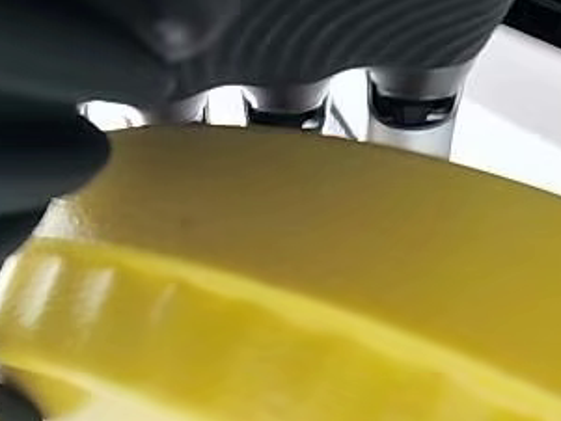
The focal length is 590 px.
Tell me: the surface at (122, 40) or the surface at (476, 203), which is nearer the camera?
The surface at (122, 40).
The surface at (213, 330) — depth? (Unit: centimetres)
~8.6 centimeters.
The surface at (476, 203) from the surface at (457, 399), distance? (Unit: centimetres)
~2.8 centimeters.
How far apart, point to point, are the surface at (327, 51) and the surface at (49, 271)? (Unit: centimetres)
~5.6 centimeters.
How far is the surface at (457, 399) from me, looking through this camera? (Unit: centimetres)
~8.0 centimeters.
